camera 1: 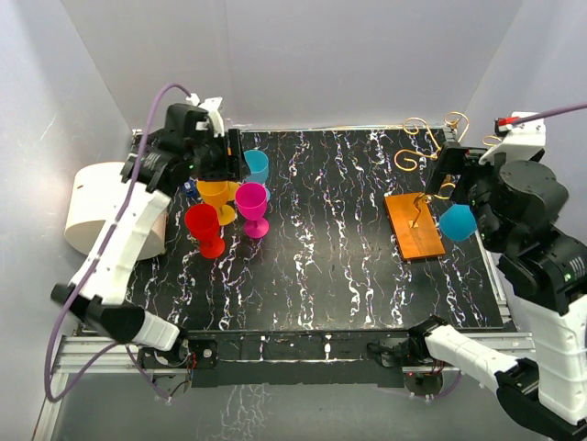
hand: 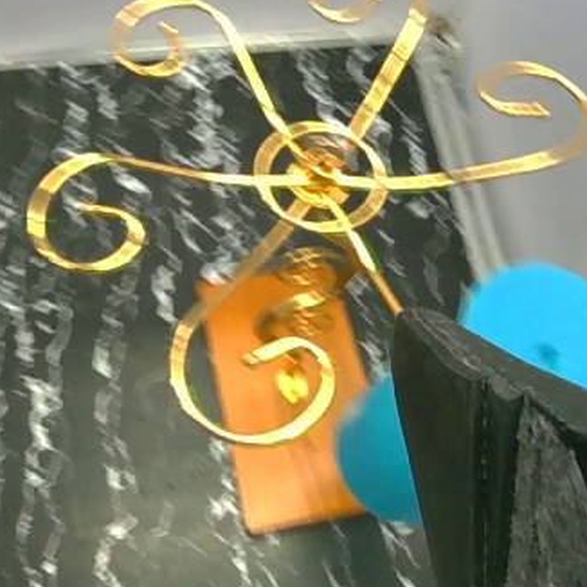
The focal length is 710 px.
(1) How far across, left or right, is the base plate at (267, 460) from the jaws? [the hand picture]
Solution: Right by 4.5 centimetres
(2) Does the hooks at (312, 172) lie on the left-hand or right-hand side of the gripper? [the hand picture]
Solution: Right
